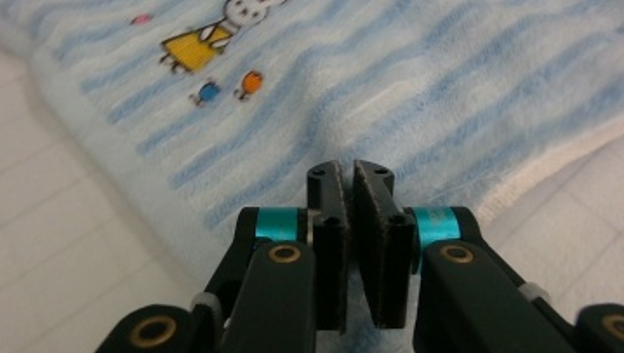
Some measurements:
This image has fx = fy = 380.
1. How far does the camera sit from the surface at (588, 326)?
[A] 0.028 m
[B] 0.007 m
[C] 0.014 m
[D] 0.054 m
D
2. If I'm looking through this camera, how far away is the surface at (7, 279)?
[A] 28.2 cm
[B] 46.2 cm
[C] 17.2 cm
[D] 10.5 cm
D
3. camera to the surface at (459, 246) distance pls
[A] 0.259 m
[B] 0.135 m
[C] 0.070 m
C
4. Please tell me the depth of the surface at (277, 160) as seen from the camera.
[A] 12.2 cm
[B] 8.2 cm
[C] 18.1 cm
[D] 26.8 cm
A
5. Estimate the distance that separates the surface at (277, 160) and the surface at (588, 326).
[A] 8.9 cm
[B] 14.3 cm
A
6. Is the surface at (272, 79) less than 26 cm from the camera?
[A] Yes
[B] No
A
